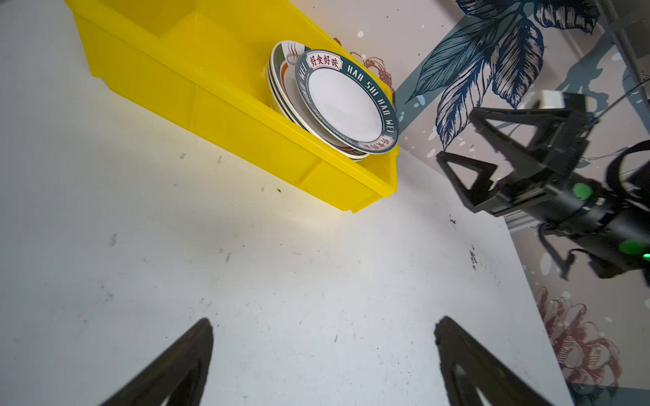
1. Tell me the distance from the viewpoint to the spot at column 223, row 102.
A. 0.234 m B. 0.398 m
A.
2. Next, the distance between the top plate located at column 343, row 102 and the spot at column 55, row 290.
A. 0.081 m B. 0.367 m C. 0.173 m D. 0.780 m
B.
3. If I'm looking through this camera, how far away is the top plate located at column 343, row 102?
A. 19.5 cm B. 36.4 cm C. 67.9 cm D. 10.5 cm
B.
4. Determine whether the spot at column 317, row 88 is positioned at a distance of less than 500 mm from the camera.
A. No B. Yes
B.
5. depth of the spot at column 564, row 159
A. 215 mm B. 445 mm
A.
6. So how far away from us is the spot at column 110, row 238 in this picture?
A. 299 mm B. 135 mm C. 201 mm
C.
